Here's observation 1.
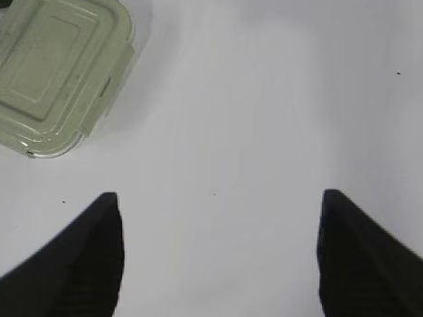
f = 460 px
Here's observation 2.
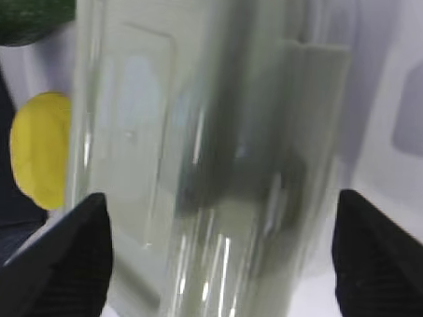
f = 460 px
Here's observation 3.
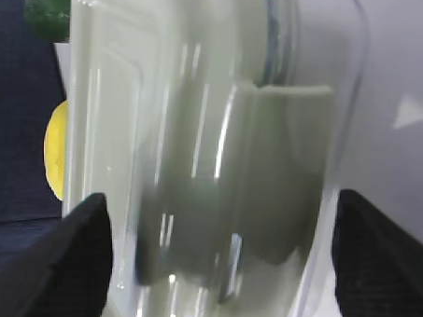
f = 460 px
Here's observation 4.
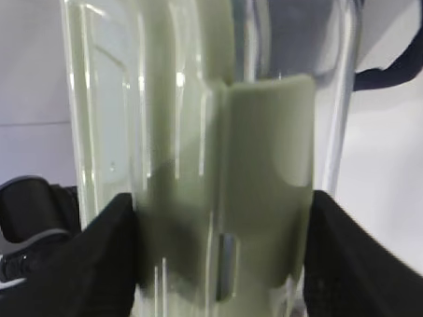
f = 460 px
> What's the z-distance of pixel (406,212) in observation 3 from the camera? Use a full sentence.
Along the camera's viewing axis, pixel (406,212) in observation 3 is 12.1 centimeters out.
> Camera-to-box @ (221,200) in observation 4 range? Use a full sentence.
The distance from the camera to the box @ (221,200) in observation 4 is 9.3 centimeters.
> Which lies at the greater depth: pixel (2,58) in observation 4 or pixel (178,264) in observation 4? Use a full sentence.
Of pixel (2,58) in observation 4 and pixel (178,264) in observation 4, the one farther from the camera is pixel (2,58) in observation 4.
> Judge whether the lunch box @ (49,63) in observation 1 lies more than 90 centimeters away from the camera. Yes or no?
no
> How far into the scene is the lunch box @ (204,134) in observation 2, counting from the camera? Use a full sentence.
Seen from the camera, the lunch box @ (204,134) in observation 2 lies at a depth of 12.2 centimeters.
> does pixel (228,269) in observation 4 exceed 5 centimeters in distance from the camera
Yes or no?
yes
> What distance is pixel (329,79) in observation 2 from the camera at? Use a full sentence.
The estimated depth of pixel (329,79) in observation 2 from the camera is 11.6 centimeters.
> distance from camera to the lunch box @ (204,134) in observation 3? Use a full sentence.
The camera is separated from the lunch box @ (204,134) in observation 3 by 9.5 centimeters.
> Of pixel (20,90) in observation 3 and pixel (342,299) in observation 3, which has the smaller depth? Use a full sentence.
Of pixel (20,90) in observation 3 and pixel (342,299) in observation 3, the one in front from the camera's view is pixel (342,299) in observation 3.
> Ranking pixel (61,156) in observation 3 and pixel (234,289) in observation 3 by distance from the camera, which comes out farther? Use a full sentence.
Measured from the camera, the farther of pixel (61,156) in observation 3 and pixel (234,289) in observation 3 is pixel (61,156) in observation 3.
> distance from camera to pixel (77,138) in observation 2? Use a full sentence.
The range from the camera to pixel (77,138) in observation 2 is 17.2 centimeters.
